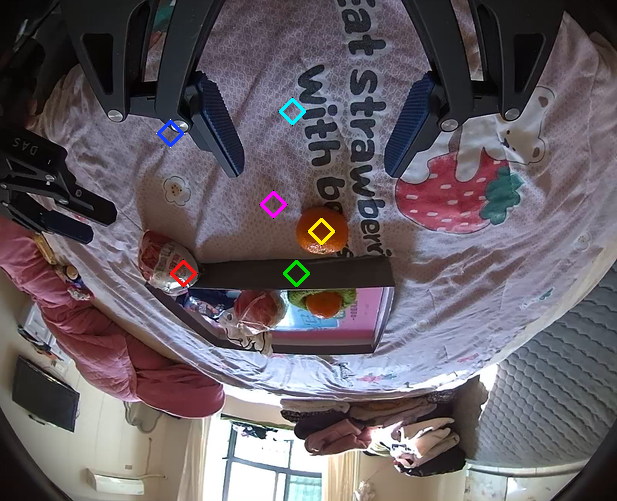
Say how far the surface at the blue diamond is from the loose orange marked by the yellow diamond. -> 5.6 in
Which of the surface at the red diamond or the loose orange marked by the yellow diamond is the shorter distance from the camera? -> the loose orange marked by the yellow diamond
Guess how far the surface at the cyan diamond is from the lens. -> 5.5 in
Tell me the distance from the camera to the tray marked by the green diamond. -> 9.2 in
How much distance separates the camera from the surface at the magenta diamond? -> 7.5 in
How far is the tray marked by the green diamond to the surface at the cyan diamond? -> 5.9 in
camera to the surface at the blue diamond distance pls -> 5.8 in
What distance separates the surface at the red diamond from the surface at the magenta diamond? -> 4.7 in
